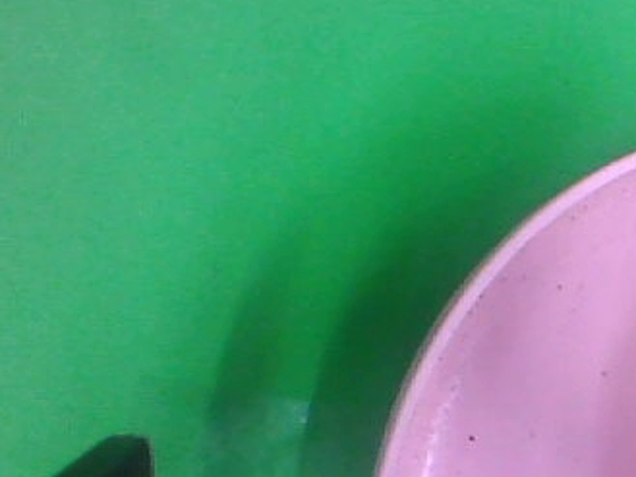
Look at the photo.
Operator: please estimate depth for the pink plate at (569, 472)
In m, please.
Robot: About 0.233 meters.
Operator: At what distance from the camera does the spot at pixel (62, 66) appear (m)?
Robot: About 0.218 meters.
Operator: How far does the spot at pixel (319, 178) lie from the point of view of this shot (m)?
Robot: About 0.229 meters.
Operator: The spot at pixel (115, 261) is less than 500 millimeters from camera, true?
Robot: Yes.
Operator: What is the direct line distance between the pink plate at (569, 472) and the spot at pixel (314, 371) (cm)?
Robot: About 6.8 centimeters.
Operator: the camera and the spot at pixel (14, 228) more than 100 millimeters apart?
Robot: Yes.
